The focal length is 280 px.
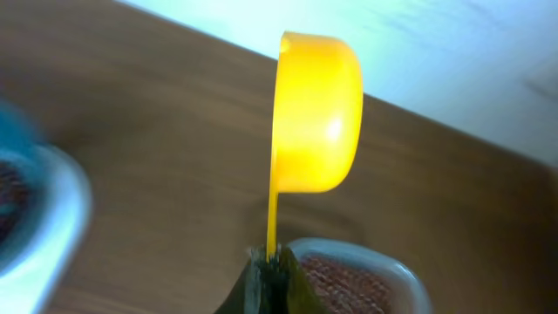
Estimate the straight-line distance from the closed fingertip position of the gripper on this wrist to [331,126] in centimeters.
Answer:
4.9

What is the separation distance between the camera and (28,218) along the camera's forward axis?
0.246 metres

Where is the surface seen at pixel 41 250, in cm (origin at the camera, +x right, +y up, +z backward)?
(-21.5, -8.6, -25.6)

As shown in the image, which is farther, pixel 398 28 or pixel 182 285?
pixel 398 28

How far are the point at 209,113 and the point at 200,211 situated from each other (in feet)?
0.448

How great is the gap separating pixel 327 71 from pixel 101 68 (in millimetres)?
382

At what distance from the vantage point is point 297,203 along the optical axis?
373 millimetres

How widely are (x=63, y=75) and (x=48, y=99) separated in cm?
3.9

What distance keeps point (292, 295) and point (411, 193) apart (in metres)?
0.425

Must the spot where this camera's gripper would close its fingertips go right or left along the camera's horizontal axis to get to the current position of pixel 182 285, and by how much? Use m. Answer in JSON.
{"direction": "left", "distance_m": 0.099}

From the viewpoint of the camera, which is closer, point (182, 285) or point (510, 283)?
point (182, 285)

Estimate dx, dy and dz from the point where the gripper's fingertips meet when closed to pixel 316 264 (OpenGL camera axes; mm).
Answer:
(42, -80, -205)

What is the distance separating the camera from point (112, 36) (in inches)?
15.67

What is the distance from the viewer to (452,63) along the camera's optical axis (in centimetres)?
41.5

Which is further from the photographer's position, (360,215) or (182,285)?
(360,215)

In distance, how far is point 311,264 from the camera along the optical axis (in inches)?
11.75

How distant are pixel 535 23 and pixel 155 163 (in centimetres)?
49.2

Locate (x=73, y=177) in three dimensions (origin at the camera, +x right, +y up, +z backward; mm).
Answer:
(-205, -21, -284)

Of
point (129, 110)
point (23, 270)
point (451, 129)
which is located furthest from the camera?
point (451, 129)

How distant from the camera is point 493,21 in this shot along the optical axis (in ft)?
1.147

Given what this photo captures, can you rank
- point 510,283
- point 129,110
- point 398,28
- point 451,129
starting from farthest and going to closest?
point 451,129, point 510,283, point 398,28, point 129,110

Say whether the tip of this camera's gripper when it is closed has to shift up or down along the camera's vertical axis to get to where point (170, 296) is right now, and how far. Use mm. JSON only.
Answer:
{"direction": "down", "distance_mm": 110}

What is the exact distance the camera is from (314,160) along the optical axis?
0.098m

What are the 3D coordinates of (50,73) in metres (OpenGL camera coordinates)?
(-0.284, 0.104, -0.351)

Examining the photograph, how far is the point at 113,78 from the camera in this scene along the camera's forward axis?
373mm

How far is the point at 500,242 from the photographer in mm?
442
